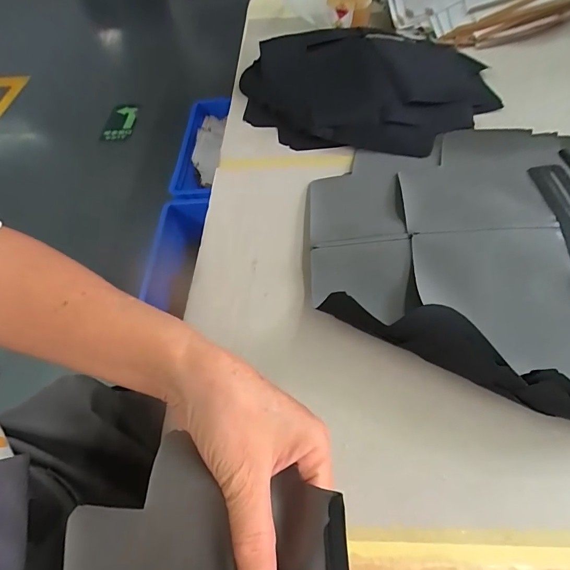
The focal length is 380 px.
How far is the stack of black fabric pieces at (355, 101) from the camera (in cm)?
48.9
